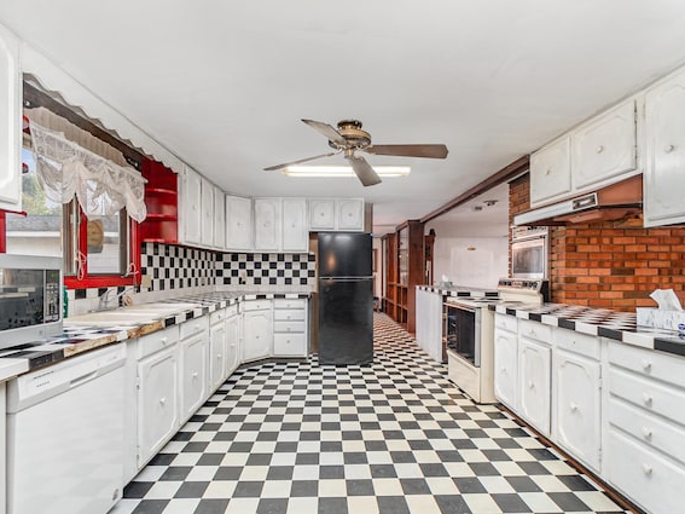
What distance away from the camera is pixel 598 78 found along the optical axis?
208 centimetres

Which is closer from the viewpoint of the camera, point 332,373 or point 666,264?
point 666,264

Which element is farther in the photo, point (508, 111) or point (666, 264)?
point (666, 264)

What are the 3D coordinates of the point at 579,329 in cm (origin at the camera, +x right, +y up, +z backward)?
(134, -41, -219)

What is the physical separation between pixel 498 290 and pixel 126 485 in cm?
370

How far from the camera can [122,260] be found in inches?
126

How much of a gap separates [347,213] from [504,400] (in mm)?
3064

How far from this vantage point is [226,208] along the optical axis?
5.04m

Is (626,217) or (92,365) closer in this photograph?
(92,365)

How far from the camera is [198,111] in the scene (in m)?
2.52

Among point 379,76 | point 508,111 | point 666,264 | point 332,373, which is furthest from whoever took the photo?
point 332,373

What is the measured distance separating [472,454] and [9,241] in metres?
3.02

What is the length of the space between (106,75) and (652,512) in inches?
132

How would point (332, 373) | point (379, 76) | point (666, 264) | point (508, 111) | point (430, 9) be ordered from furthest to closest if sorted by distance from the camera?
point (332, 373) > point (666, 264) > point (508, 111) > point (379, 76) > point (430, 9)

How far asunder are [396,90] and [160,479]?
2.56 metres

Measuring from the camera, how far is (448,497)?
2.01 meters

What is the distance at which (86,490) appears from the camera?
1622mm

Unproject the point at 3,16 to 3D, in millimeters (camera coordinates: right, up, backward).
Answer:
(-1358, 963, -1557)

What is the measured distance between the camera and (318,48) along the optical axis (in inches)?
70.7

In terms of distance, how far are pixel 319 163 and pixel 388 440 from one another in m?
2.46

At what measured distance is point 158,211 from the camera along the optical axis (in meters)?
3.52

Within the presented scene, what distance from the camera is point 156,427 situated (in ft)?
7.65

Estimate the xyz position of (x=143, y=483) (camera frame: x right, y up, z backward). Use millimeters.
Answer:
(-1096, -1242, -2139)
